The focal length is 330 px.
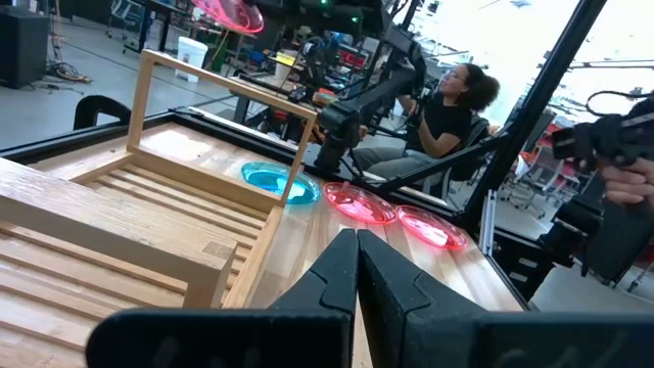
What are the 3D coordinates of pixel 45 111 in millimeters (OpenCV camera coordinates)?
(-2147, -567, 2478)

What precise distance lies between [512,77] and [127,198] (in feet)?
14.923

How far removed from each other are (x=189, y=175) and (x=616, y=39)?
484.8 cm

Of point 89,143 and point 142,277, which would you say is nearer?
point 142,277

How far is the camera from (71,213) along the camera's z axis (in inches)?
7.22

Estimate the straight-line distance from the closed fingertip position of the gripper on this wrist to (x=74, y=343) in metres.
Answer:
0.246

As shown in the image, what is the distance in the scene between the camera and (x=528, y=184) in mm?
4120

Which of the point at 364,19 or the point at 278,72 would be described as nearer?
the point at 364,19

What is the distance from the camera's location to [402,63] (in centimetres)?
80.7

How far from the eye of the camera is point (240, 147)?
75.2cm

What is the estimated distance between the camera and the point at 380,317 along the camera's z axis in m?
0.074

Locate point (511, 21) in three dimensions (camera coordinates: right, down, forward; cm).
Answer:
(216.0, -195.5, 388.7)

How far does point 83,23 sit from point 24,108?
3935 millimetres

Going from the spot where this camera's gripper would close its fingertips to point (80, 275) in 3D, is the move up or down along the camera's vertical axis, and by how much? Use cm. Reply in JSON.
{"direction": "down", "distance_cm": 5.9}

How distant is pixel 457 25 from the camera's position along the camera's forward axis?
4.089 m

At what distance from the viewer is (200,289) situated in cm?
18.9

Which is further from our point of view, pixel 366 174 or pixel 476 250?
pixel 366 174

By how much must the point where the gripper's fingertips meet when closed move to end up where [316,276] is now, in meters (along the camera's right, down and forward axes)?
(-0.013, 0.000, -0.039)

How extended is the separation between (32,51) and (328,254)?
3.893m

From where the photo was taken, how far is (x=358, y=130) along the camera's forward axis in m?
0.735

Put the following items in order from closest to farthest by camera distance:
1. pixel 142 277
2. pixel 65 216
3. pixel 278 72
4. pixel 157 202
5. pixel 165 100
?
pixel 65 216
pixel 142 277
pixel 157 202
pixel 278 72
pixel 165 100

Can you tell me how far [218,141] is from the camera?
2.432 ft

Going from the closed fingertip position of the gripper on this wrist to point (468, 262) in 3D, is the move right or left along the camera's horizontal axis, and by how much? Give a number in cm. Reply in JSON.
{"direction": "right", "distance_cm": 25.3}

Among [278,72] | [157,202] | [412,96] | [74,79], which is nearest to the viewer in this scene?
[157,202]

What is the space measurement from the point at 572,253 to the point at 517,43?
157.40 inches

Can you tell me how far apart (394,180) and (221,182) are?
1.344 ft

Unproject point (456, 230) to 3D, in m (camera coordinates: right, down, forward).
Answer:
(0.288, 0.099, 0.750)
